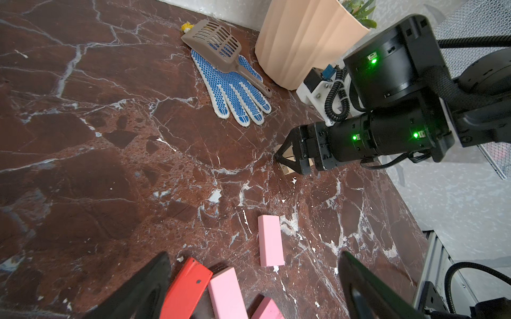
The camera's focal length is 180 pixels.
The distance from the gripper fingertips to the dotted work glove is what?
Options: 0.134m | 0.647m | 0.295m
0.295m
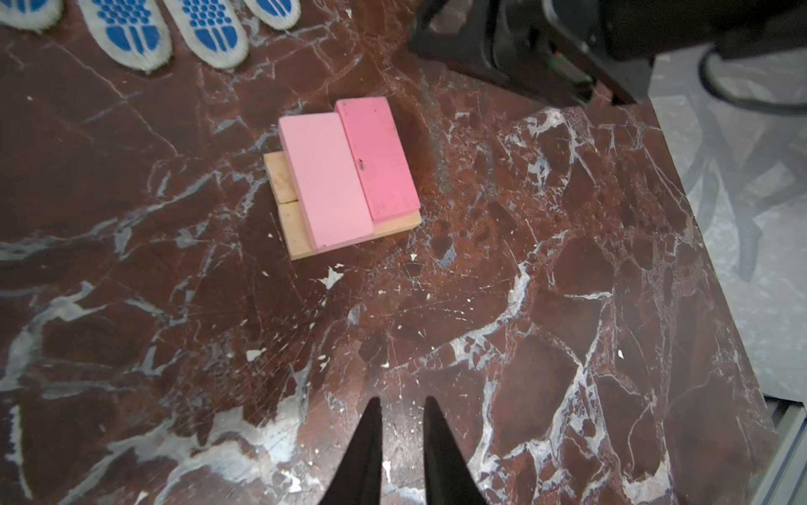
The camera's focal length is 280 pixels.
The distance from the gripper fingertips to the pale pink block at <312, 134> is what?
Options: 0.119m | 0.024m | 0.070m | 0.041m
0.119m
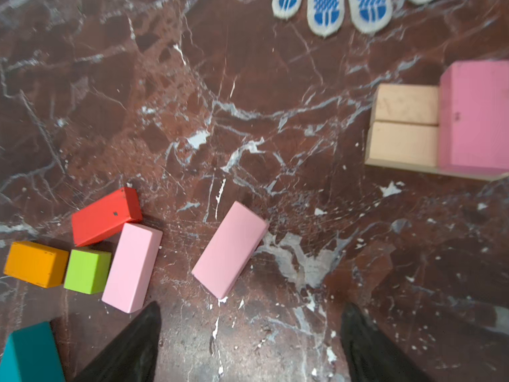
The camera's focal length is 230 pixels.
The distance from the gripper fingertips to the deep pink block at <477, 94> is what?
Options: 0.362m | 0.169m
0.169m
